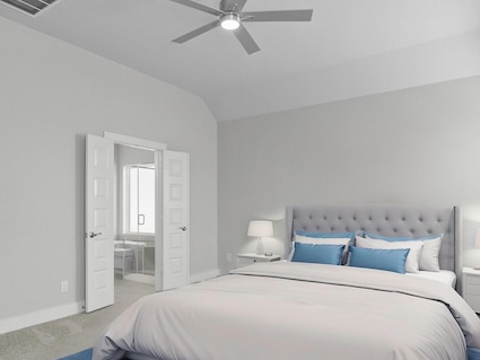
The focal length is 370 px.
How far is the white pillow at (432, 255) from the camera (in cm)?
385.0
